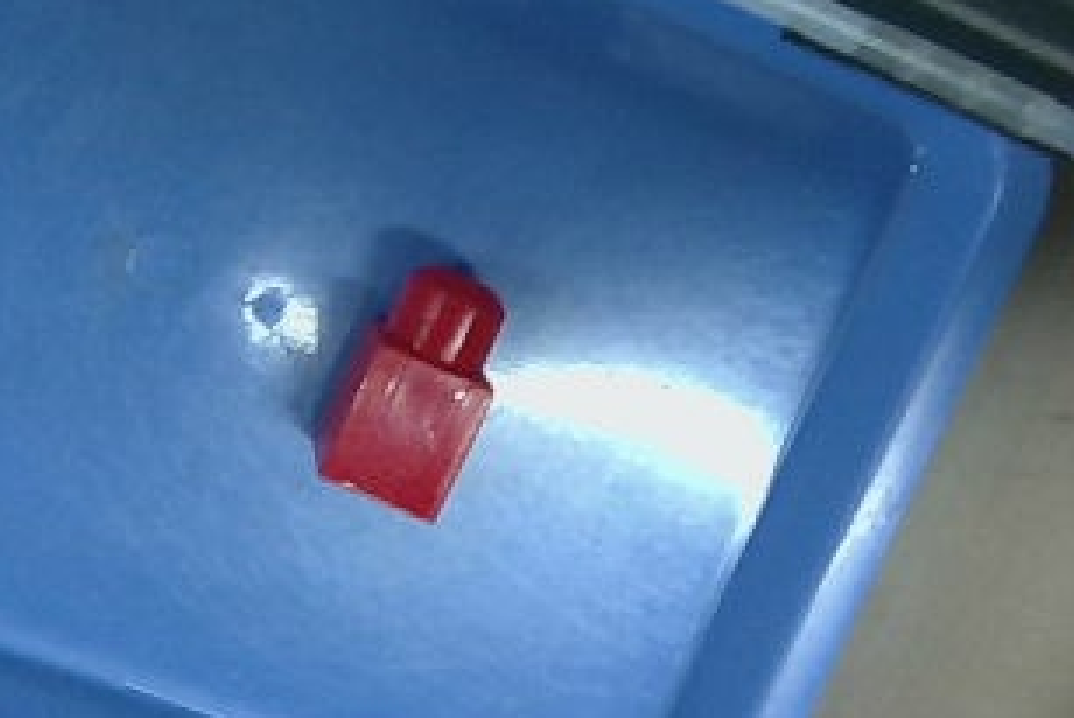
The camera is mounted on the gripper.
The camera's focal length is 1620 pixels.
width of the red block = 3.6 cm.
measured depth of the red block = 39.0 cm.
the red block tip-to-tip length = 6.1 cm.
